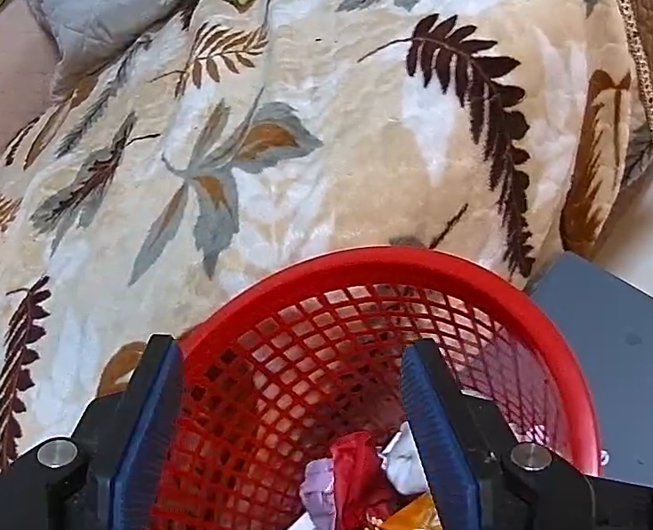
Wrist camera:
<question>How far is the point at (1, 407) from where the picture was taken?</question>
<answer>32.6 cm, roughly.</answer>
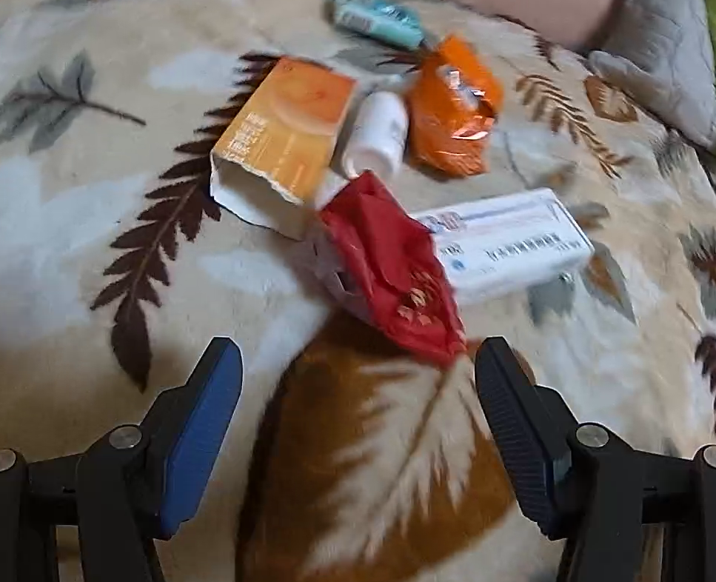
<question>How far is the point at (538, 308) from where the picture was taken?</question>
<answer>23.7 cm, roughly.</answer>
